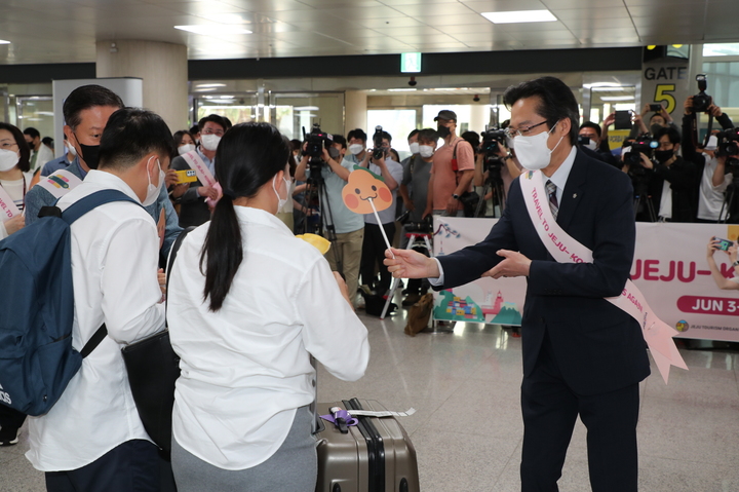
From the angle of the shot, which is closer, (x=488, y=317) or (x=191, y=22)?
(x=488, y=317)

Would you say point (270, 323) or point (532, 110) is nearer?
point (270, 323)

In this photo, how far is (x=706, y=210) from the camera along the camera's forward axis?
6188mm

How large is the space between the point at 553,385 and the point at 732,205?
14.9 ft

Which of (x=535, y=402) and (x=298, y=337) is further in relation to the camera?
(x=535, y=402)

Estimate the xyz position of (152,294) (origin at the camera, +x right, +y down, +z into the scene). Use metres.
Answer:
(-0.54, 0.12, 1.73)

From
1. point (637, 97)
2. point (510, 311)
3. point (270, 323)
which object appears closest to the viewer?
point (270, 323)

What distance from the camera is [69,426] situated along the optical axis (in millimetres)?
1713

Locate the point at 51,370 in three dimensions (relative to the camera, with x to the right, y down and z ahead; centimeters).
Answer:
(-75, 29, 162)

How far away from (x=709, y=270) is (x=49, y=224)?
4841 millimetres

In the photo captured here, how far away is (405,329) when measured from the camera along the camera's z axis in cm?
594

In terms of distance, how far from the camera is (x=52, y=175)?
7.95 feet

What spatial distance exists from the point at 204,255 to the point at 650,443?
9.70 ft

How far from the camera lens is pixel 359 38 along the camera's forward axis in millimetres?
10008

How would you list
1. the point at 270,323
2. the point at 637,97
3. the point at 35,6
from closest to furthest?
the point at 270,323, the point at 35,6, the point at 637,97

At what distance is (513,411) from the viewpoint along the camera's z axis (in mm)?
4051

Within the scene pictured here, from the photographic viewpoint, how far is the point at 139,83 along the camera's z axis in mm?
7887

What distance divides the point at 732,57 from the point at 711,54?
317 millimetres

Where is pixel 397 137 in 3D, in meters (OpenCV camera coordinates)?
(0.57, -2.22, 14.06)

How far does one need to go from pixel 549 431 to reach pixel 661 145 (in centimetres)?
491

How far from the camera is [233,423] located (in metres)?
1.49

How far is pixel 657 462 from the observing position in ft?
11.0

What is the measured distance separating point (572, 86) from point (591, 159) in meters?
10.7
